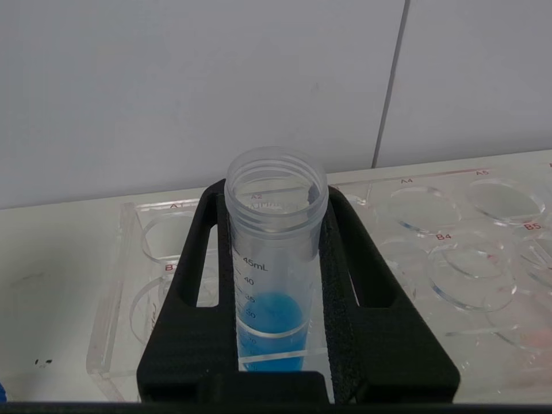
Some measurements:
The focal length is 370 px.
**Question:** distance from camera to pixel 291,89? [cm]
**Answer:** about 26.2cm

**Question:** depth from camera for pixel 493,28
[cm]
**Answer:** about 26.0cm

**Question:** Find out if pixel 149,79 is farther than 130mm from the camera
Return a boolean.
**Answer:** true

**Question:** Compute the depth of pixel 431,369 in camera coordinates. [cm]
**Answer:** about 6.7cm

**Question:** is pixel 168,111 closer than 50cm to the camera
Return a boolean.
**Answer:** true

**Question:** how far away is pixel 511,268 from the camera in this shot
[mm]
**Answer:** about 242mm

